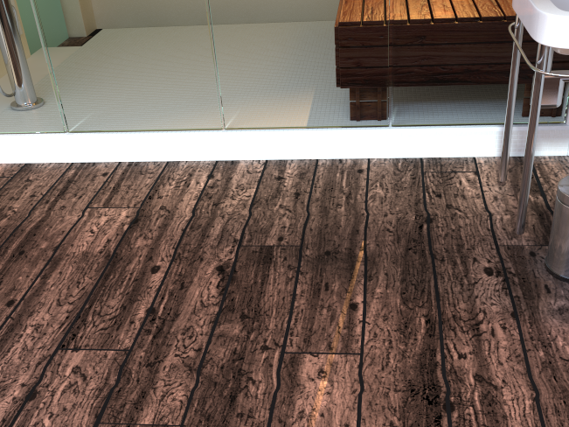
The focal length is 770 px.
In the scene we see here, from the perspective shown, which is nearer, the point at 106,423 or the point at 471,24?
the point at 106,423

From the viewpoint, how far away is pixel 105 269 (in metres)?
2.53

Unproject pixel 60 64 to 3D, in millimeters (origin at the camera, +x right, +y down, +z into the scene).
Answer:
(-909, -604, 3181)

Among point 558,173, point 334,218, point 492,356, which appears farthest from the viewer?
point 558,173

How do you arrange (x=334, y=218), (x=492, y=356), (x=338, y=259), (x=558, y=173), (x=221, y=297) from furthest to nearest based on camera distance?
(x=558, y=173) > (x=334, y=218) > (x=338, y=259) > (x=221, y=297) > (x=492, y=356)

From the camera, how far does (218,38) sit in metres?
3.06

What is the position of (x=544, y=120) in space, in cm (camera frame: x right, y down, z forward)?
(103, -37, 309)

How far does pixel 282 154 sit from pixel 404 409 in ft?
5.26

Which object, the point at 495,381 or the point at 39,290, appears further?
the point at 39,290

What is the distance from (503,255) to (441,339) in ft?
1.67

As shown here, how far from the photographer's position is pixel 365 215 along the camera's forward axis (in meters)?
2.77

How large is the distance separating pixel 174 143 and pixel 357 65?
2.73 feet

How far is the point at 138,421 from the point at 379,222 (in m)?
1.19

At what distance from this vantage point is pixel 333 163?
3206 millimetres

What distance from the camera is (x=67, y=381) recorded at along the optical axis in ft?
6.66

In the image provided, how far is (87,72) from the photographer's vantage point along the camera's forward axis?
3185mm

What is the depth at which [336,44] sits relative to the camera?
3.02m

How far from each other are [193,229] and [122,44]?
2.86 feet

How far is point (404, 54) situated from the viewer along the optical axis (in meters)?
3.02

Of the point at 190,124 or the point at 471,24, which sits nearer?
the point at 471,24

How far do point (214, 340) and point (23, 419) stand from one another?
0.54 metres

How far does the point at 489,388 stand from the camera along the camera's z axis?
1907 millimetres

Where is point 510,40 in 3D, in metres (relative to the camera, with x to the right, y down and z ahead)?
(0.85, -0.65, 2.95)
